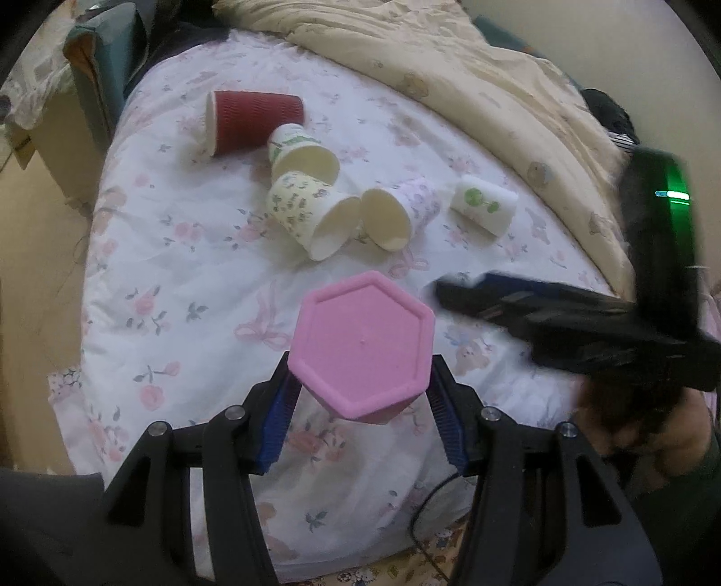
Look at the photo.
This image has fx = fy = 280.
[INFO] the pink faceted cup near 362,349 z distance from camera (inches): 3.5
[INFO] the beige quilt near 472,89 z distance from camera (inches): 15.9
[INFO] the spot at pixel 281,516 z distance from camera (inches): 6.0
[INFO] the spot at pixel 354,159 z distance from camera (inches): 13.7
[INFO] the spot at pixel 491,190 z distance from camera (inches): 12.4
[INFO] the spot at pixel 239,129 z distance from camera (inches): 10.0
